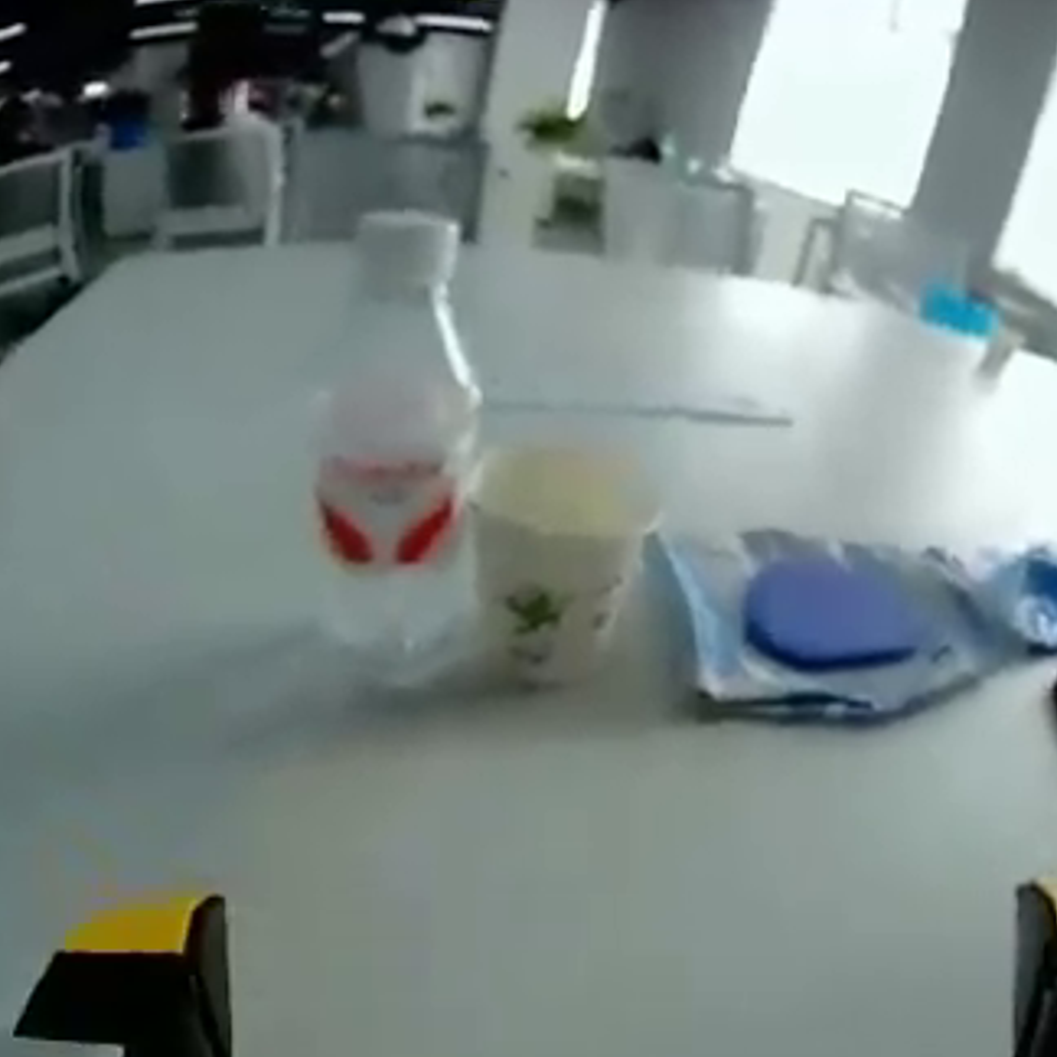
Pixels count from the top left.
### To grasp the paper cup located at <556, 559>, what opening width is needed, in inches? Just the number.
2.3

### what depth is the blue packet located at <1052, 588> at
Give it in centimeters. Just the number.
42.6

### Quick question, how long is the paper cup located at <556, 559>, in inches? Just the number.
3.9

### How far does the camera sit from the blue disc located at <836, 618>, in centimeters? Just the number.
34.8

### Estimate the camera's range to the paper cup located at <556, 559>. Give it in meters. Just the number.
0.240

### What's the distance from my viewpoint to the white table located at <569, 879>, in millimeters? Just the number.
222

